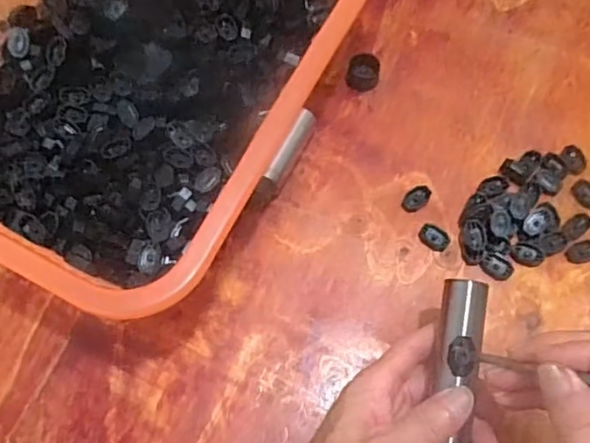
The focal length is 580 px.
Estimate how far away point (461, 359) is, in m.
0.332
